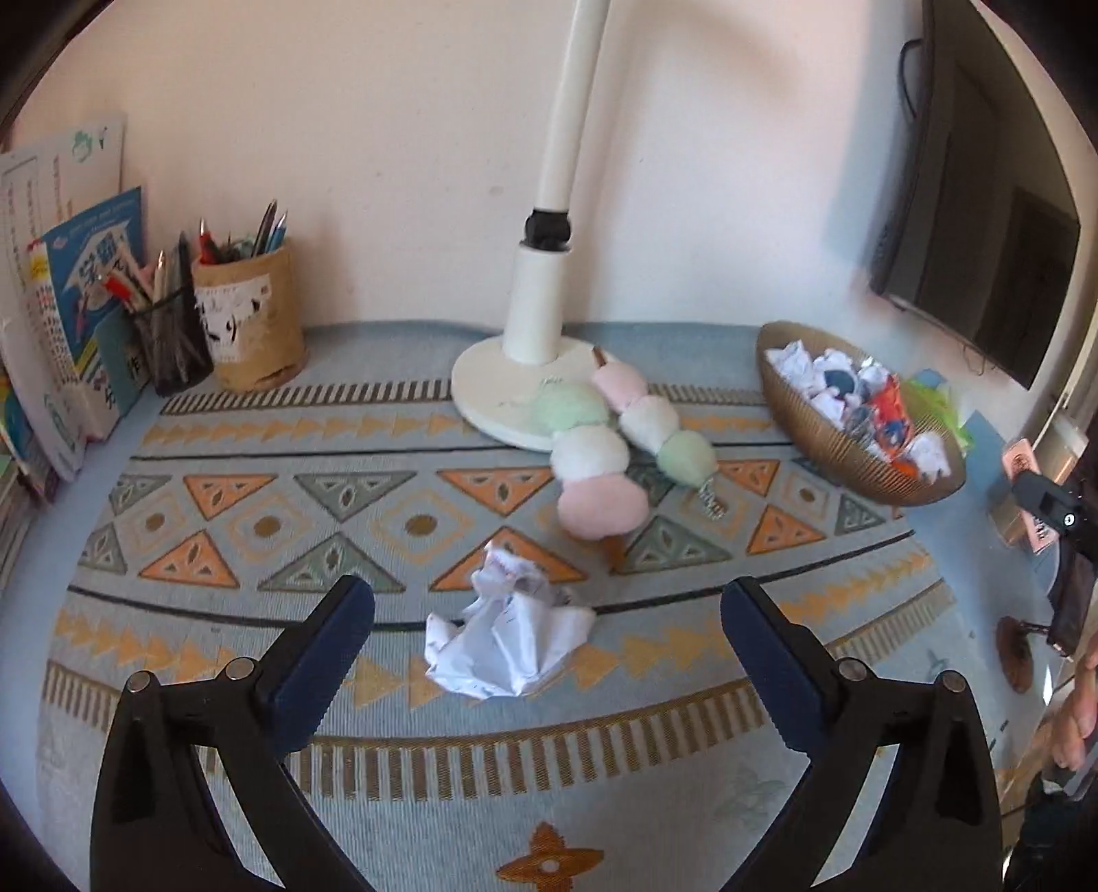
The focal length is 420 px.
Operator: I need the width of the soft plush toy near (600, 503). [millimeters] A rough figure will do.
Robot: about 51 millimetres
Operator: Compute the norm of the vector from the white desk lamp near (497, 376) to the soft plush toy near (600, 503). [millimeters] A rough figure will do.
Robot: about 149 millimetres
